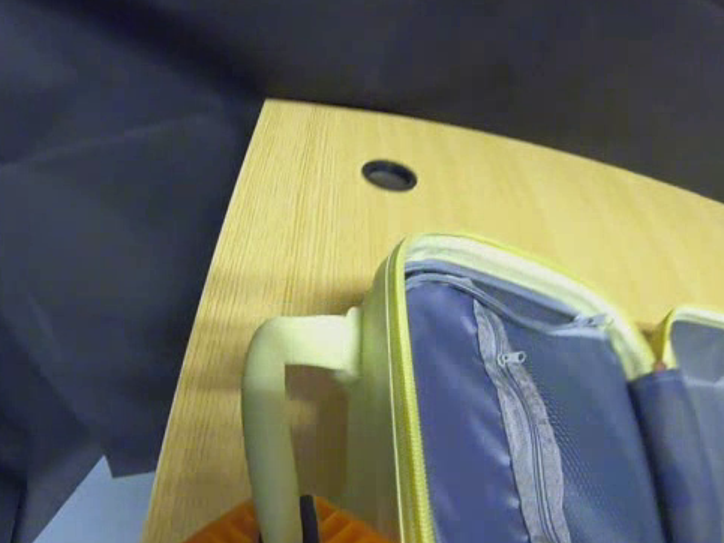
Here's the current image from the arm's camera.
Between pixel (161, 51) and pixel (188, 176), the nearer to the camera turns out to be pixel (161, 51).
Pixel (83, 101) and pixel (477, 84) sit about 18 inches from each other.
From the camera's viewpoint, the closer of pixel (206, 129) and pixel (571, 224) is pixel (571, 224).
